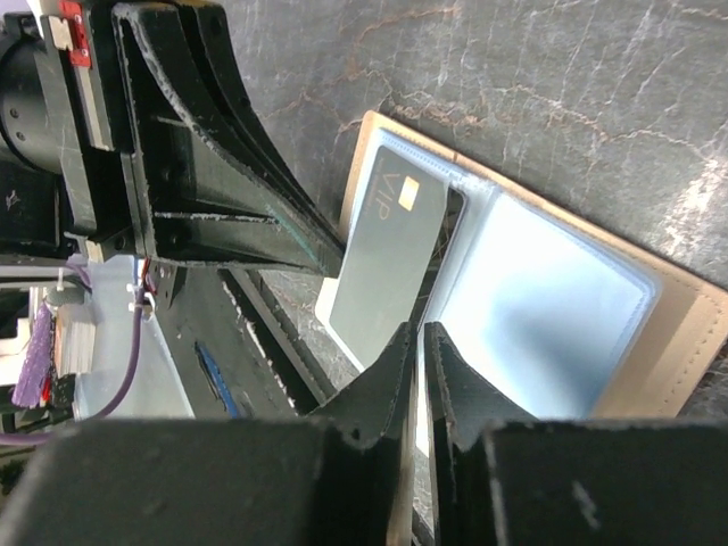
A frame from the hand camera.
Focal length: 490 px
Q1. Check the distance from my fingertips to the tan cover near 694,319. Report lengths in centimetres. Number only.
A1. 7

